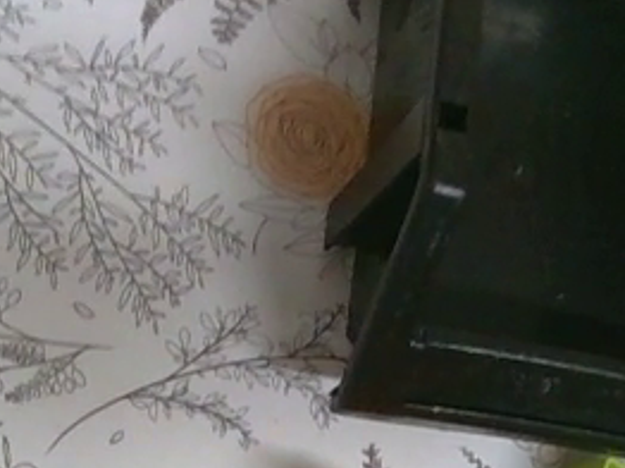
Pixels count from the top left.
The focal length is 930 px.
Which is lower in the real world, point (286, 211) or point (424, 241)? point (286, 211)
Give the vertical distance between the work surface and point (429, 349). about 4.5 cm
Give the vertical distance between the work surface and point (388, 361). about 4.3 cm
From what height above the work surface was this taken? about 24.1 cm
